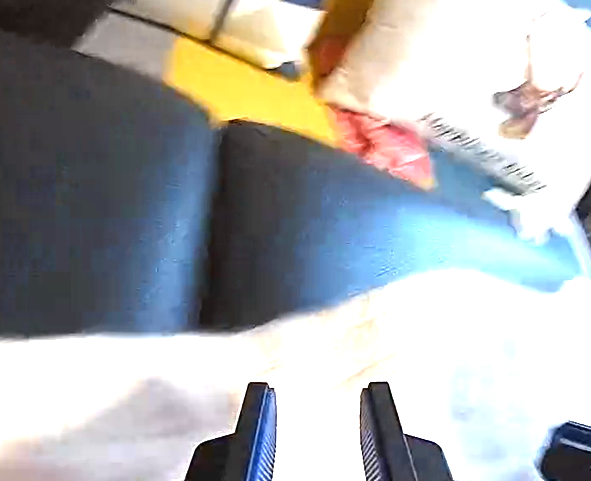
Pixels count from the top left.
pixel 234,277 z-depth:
19.1 cm
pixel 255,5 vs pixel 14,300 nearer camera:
pixel 14,300
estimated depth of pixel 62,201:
17.2 cm
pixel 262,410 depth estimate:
10.3 cm
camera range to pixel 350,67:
62.7 cm
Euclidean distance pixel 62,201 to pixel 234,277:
7.1 cm
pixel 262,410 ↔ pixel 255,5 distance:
52.8 cm
